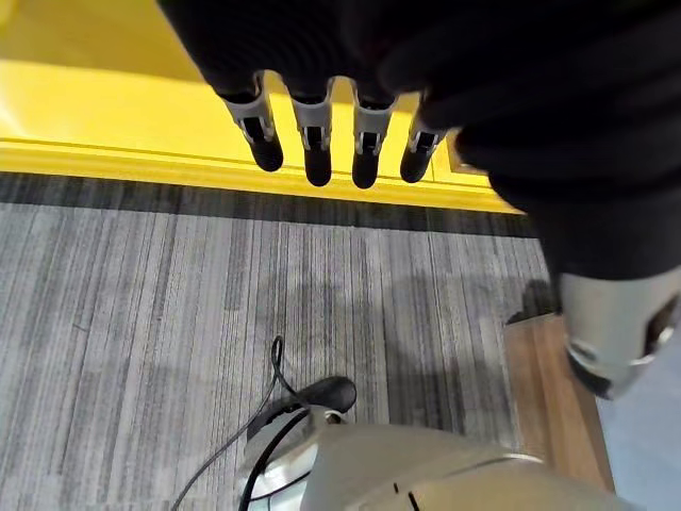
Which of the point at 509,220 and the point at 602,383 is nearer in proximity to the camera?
the point at 602,383

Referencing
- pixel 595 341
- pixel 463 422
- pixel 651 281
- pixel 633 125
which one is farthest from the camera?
pixel 463 422

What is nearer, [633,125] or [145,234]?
[633,125]

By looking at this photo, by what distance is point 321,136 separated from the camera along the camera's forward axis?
0.139 metres

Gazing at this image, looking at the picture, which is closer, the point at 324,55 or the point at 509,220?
the point at 324,55

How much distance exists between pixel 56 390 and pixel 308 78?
2.137 feet

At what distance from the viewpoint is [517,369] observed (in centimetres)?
63.6

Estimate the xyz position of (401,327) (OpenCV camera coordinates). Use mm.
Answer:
(103, 100, 629)

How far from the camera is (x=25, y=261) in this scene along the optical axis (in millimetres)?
565

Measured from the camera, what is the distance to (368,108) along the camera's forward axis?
0.118 meters

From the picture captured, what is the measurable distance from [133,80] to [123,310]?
0.355m

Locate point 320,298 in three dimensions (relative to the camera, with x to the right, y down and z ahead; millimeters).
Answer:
(-49, 45, 621)

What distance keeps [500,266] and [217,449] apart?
0.627m

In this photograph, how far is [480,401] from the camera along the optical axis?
61.0 cm

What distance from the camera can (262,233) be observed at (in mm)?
642

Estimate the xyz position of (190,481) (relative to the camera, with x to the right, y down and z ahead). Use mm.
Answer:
(-234, 311, 501)

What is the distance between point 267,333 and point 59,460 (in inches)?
13.42

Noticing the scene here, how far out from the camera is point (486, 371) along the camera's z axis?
2.064 feet

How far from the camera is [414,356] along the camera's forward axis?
616 millimetres

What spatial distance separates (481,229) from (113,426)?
2.485 ft

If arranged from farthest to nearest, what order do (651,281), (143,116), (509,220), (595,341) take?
(509,220)
(143,116)
(595,341)
(651,281)

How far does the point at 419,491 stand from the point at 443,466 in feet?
0.055

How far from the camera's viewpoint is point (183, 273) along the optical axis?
597 millimetres
